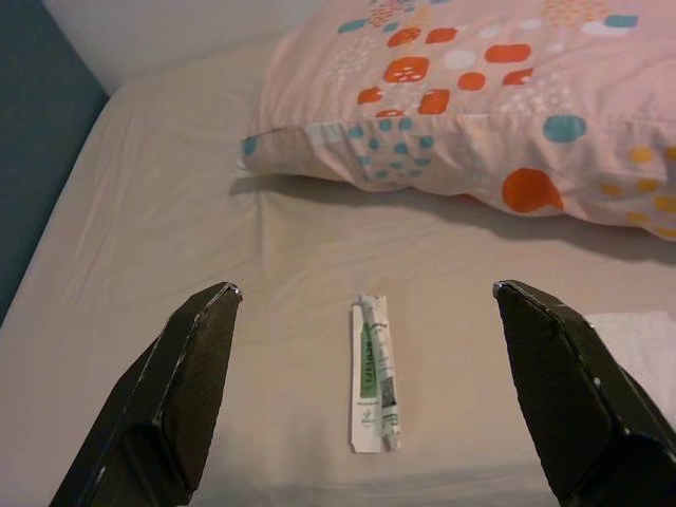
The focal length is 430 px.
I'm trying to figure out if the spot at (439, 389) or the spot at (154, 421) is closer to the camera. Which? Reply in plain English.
The spot at (154, 421) is the nearer one.
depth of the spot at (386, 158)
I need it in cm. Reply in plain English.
I'd estimate 44cm.
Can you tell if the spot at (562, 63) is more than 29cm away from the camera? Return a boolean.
true
